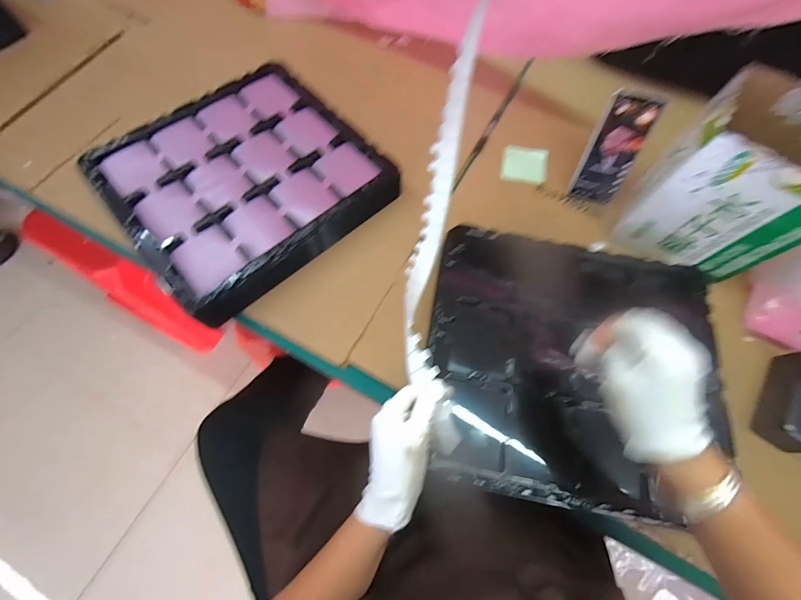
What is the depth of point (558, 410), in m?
0.432
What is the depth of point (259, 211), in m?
0.517
